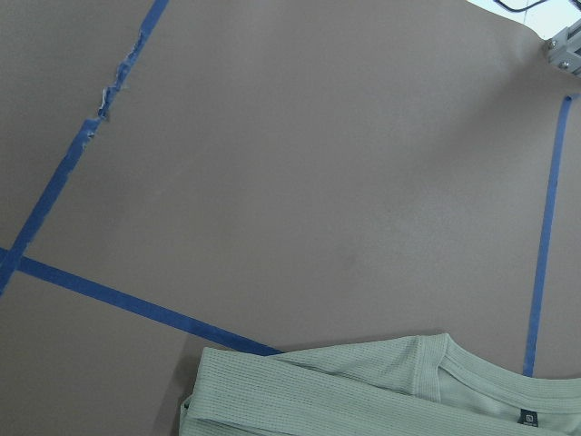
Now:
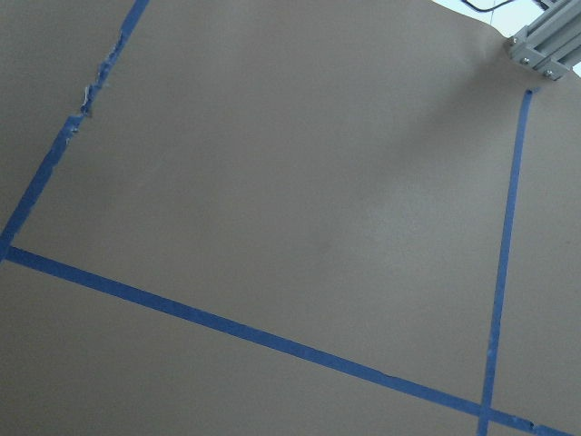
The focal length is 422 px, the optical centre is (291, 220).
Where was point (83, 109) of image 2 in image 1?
[100, 112]
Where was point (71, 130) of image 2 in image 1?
[87, 134]
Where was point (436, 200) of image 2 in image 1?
[468, 213]
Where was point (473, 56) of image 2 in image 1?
[509, 60]
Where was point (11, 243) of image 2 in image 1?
[24, 254]
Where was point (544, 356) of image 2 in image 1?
out of view
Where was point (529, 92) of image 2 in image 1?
[568, 98]
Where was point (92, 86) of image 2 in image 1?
[109, 88]
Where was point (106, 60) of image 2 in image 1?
[125, 61]
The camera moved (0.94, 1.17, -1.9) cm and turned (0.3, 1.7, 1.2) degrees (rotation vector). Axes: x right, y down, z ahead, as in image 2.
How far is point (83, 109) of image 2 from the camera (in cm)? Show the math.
Same point in image 1: (100, 112)
Lens distortion: small
Without the rotation = (100, 112) rotated by (-0.3, -1.7, -1.2) degrees = (83, 117)
Parallax in y = 117 - 109 = 8 px, too small to triangulate
Depth ≈ 33.2 cm
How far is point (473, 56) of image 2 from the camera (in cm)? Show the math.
Same point in image 1: (509, 60)
Lens distortion: small
Without the rotation = (509, 60) rotated by (-0.3, -1.7, -1.2) degrees = (490, 61)
Parallax in x = 490 - 473 = 17 px
Pixels from centre = 490 - 291 = 199 px
Depth = (focal length × move right - pixels from centre × move ahead) / parallax = (422 × 0.94 - 199 × (-1.9)) / 17 = (396.68 - (-378.1)) / 17 = 774.78 / 17 = 45.6 cm
